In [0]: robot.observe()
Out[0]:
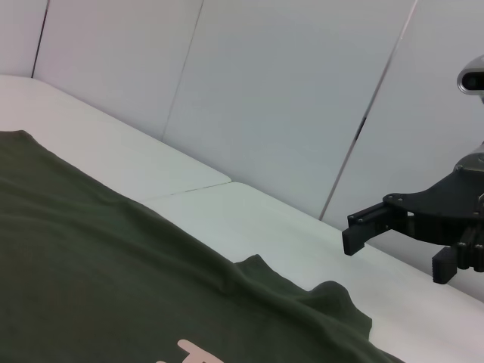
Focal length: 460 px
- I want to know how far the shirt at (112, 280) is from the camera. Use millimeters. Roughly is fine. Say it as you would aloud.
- four hundred thirty-seven millimetres
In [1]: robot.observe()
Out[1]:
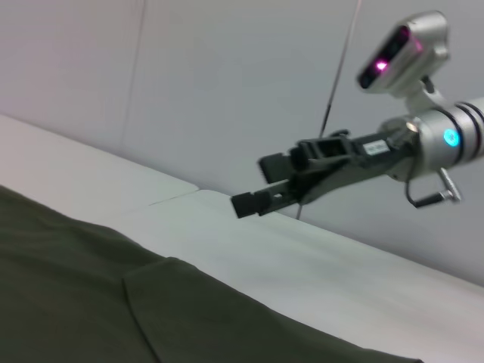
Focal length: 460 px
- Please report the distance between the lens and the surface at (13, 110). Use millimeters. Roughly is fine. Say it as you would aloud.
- one thousand twenty millimetres
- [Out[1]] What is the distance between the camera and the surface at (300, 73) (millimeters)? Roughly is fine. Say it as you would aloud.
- seven hundred eighty-eight millimetres
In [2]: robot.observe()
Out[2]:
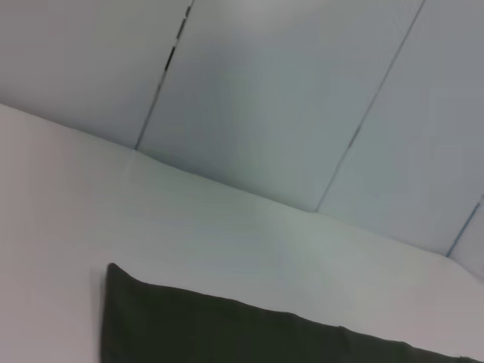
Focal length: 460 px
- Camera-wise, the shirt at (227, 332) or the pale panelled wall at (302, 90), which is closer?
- the shirt
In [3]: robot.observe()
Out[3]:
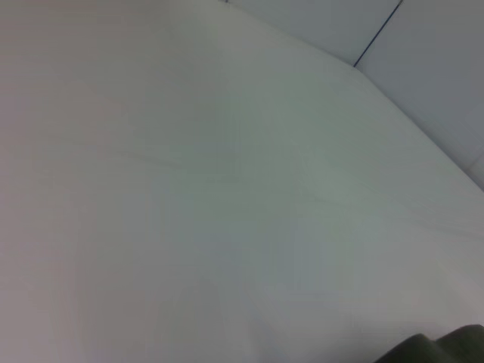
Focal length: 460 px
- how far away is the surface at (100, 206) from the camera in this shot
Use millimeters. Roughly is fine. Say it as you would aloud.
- two hundred seventy millimetres
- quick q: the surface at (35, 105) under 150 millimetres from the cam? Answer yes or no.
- no
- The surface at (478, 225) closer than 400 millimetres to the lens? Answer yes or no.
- no
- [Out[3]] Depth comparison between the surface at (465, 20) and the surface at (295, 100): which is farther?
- the surface at (465, 20)
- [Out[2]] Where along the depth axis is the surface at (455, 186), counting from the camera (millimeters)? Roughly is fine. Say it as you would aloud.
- one thousand thirty-eight millimetres
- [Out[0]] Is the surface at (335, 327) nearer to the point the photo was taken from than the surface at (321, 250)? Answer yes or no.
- yes
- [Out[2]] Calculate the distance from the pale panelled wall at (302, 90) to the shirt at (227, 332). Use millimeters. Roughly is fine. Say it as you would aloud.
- five hundred fifty-four millimetres
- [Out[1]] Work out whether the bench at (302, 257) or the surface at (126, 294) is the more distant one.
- the bench at (302, 257)
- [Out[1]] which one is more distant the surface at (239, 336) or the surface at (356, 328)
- the surface at (356, 328)
